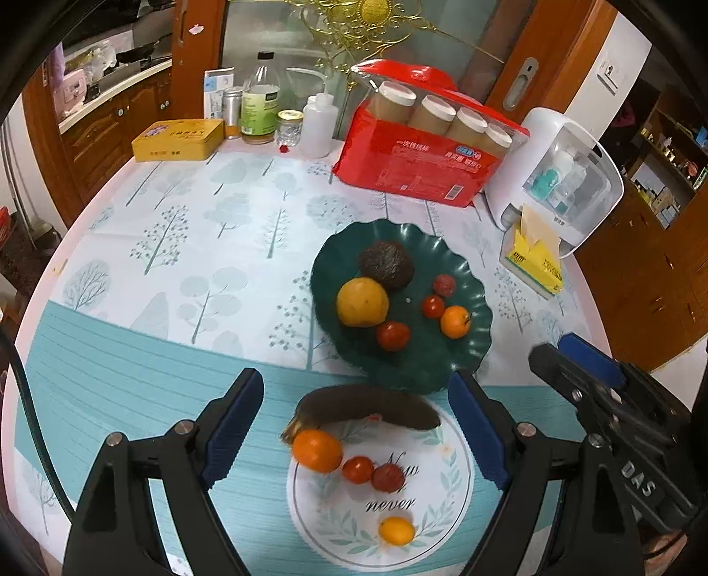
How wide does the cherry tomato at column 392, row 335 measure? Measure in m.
0.037
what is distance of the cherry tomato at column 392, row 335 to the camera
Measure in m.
0.281
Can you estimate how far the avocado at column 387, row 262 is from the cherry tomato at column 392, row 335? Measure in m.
0.079
